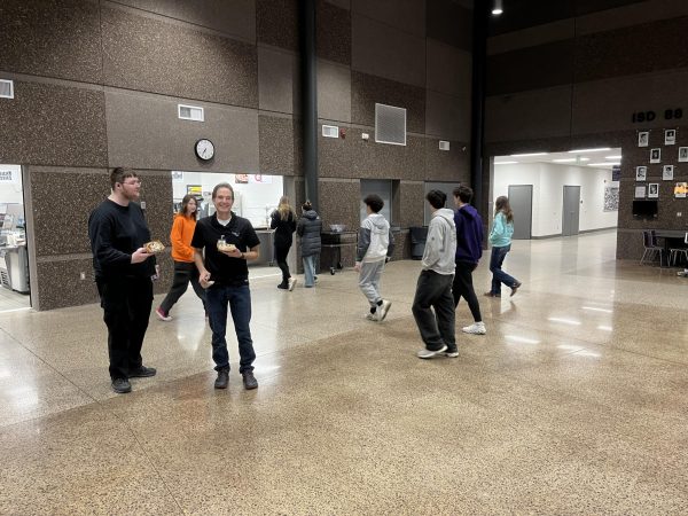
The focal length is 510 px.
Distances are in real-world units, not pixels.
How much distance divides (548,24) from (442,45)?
8.74ft

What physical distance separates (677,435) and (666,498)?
32.0 inches

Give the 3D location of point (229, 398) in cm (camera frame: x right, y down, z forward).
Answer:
(-84, 103, 374)

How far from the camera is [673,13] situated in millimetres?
10852

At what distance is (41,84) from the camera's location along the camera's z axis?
6668mm

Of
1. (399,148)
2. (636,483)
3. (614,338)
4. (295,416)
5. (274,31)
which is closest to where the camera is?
(636,483)

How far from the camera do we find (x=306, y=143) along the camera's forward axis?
982 cm

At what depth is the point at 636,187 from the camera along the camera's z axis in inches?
456

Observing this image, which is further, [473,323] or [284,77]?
[284,77]

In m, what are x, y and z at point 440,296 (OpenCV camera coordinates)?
(0.88, 0.35, 4.63)

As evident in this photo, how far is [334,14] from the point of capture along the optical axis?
1021 centimetres

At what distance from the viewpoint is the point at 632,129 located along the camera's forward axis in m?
11.6

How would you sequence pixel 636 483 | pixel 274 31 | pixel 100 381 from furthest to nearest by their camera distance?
pixel 274 31, pixel 100 381, pixel 636 483

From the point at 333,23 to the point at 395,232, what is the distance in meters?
4.61

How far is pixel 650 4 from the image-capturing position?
36.5ft

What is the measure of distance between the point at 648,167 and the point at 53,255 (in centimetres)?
1184

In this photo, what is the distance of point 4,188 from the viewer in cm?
914

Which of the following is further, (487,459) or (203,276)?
(203,276)

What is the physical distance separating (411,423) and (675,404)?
1.92 m

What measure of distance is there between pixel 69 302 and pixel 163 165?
8.00 feet

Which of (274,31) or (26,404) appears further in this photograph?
(274,31)

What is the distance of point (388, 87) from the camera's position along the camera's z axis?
11.4 meters

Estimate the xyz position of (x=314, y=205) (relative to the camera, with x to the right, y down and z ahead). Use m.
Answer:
(-0.57, -1.02, 9.99)
